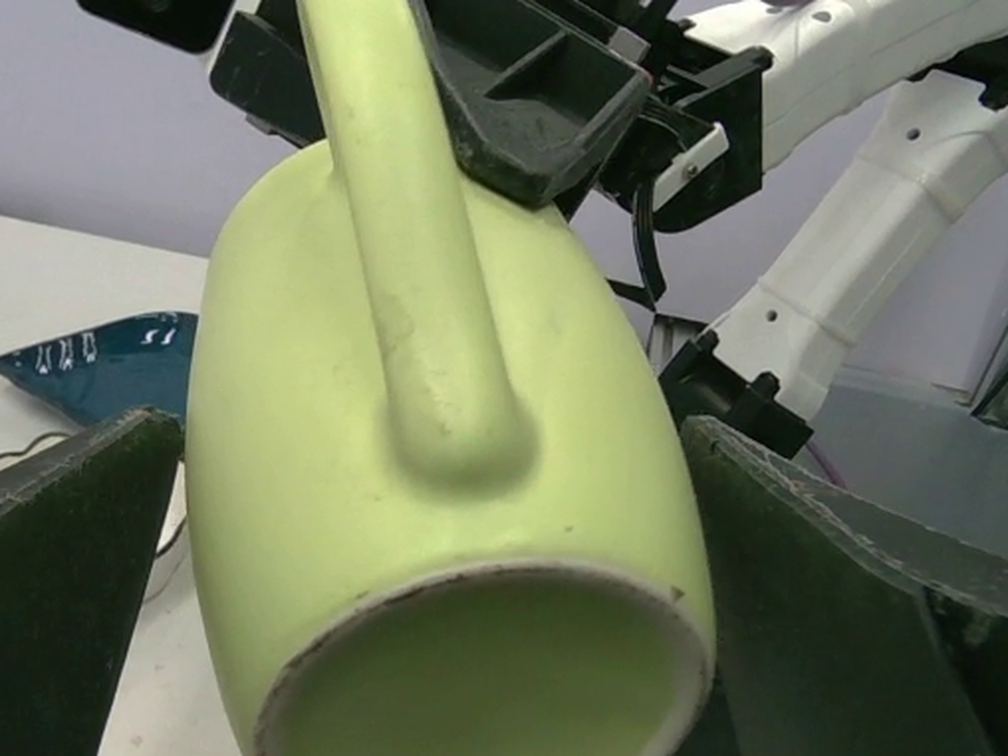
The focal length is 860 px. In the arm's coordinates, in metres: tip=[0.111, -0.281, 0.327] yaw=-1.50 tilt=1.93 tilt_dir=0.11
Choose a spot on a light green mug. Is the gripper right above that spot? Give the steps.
Light green mug: at (453, 564)
Where the gripper would land: below the image
Offset right in the image ≈ 0.003 m
Offset up in the image ≈ -0.056 m (measured in the arm's xy plane; from this camera angle, the point appears above the landing spot)
Image right, in the arm's axes = (cos(yaw), sin(yaw)) = (cos(-1.50), sin(-1.50)) = (0.071, -0.997)
Image up, in the arm's axes = (-sin(yaw), cos(yaw)) = (0.997, 0.071)
Move = offset right * image right + offset up * image up = 0.003 * (0.071, -0.997) + (-0.056) * (0.997, 0.071) = (-0.056, -0.007) m
Goal = tip + move = (0.111, -0.281) + (-0.056, -0.007) = (0.055, -0.288) m
Distance to move = sqrt((-0.056)^2 + (-0.007)^2) = 0.056 m
Lined up (within 0.02 m)? 0.056 >= 0.02, so no
